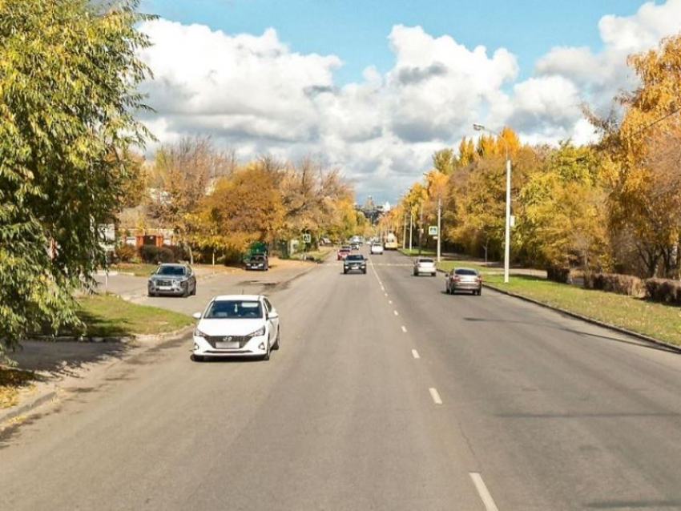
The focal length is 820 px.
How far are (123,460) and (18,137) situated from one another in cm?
447

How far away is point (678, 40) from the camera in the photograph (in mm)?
43750

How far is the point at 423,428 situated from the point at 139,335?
13476mm

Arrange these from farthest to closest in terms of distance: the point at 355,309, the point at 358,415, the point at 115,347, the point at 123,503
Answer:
the point at 355,309, the point at 115,347, the point at 358,415, the point at 123,503

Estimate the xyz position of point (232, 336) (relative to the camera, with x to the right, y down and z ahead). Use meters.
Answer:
(-2.30, 1.74, 17.44)

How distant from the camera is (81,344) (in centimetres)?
2045

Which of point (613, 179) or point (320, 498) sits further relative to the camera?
point (613, 179)

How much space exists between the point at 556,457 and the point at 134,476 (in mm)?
4543

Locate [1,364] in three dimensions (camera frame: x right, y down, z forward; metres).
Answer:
(-6.37, 2.05, 15.32)

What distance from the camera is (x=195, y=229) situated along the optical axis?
69.0 metres

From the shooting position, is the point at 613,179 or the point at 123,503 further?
the point at 613,179

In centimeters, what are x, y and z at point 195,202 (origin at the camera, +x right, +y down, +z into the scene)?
(-1251, -461, 7056)

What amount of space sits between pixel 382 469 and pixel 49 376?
29.6 feet

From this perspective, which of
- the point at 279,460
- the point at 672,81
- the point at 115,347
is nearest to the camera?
the point at 279,460

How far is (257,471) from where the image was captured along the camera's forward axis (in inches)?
330

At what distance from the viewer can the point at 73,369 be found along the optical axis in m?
16.4

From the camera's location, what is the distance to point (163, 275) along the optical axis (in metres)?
39.5

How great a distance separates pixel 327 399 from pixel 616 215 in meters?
36.7

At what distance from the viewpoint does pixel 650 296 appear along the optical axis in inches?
1495

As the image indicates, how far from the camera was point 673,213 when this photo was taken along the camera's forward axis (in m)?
40.9

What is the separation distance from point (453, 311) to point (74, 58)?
23047 millimetres

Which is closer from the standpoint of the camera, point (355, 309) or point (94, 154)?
point (94, 154)

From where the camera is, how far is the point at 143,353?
64.3 ft
